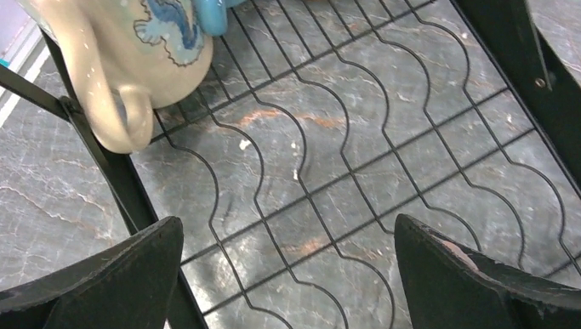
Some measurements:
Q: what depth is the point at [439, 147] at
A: 0.292m
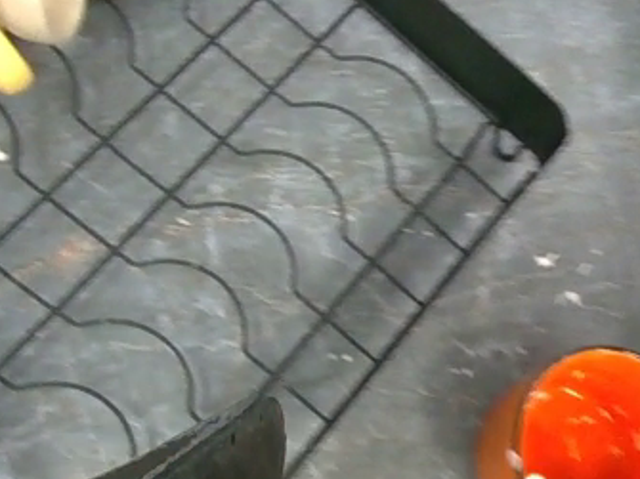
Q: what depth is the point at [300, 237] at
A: 0.409m
